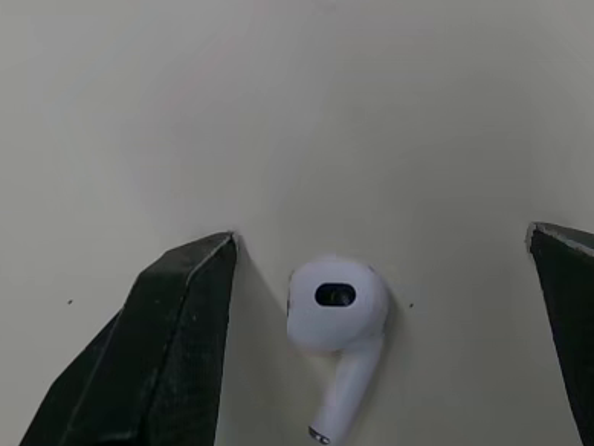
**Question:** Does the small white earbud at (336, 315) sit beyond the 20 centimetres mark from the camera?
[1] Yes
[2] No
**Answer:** [2] No

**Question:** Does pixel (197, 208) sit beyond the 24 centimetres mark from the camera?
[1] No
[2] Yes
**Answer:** [1] No

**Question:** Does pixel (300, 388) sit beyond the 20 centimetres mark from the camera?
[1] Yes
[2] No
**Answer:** [2] No

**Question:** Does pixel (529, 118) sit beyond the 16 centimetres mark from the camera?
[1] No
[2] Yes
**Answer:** [1] No

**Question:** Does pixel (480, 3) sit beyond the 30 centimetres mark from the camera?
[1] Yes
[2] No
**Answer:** [2] No

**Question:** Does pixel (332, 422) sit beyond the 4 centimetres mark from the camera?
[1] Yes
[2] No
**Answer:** [1] Yes

